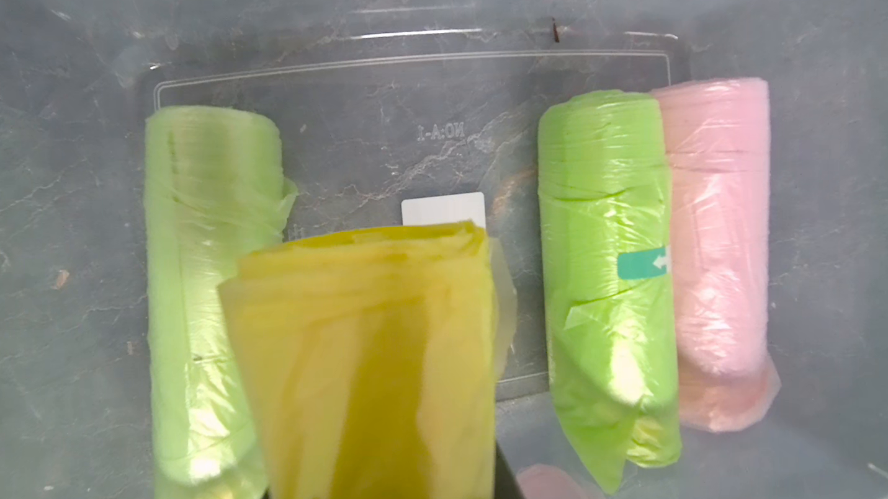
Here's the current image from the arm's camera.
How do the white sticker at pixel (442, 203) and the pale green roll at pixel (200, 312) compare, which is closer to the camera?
pale green roll

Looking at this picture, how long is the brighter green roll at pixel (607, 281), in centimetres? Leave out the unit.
15.4

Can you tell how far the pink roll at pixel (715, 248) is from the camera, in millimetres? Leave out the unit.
175

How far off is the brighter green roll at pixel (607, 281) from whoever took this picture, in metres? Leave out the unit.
0.165

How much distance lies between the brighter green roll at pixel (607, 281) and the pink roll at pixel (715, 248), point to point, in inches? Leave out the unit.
2.1

